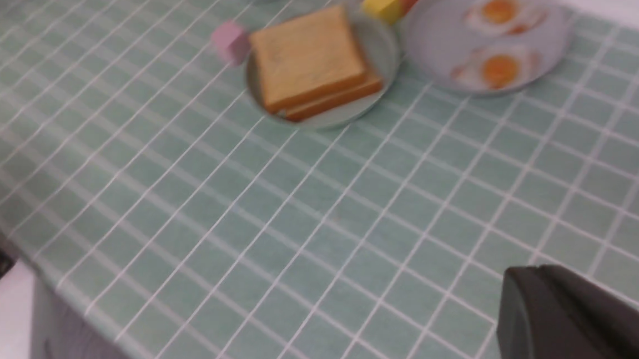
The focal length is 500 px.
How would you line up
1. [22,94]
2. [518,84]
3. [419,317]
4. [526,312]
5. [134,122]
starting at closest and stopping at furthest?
[526,312] < [419,317] < [518,84] < [134,122] < [22,94]

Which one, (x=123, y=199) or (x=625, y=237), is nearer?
(x=625, y=237)

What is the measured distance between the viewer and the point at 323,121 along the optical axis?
58.6cm

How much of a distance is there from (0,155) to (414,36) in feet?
1.792

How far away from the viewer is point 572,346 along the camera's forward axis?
0.083 meters

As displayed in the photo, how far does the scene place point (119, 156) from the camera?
2.039 ft

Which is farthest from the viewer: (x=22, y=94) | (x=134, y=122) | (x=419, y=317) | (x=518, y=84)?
(x=22, y=94)

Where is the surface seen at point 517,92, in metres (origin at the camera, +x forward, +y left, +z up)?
(0.562, -0.223, 0.097)

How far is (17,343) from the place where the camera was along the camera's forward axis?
20.23 inches

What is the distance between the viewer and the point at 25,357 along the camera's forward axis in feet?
1.658

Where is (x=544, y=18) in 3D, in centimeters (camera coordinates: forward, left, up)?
(59.7, -26.8, 19.3)

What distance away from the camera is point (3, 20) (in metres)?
0.811

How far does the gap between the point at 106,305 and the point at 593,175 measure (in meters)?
0.505

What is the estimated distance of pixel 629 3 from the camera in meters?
0.564

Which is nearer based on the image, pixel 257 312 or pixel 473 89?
pixel 257 312

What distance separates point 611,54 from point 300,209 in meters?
0.393

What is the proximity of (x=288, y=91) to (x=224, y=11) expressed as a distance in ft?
0.763

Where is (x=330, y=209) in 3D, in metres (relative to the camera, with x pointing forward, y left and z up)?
(0.530, -0.011, -0.032)

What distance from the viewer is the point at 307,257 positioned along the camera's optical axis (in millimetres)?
507

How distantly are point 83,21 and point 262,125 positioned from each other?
37.2 centimetres

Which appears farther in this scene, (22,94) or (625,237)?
(22,94)

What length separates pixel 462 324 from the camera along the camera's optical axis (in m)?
0.446

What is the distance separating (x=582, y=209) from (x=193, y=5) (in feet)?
1.912
